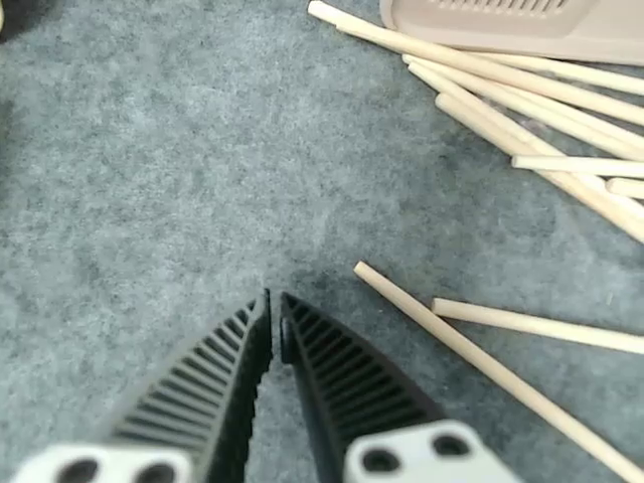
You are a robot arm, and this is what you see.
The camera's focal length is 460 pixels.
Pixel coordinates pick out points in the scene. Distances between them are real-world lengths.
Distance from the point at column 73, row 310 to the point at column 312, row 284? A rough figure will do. About 0.08 m
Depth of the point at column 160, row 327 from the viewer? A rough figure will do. About 0.16 m
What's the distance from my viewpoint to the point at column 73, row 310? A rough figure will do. About 0.16 m
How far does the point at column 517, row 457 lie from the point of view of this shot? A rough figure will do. About 0.15 m
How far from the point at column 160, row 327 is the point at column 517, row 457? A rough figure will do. About 0.12 m
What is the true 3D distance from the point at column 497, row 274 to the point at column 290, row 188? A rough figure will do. About 0.08 m
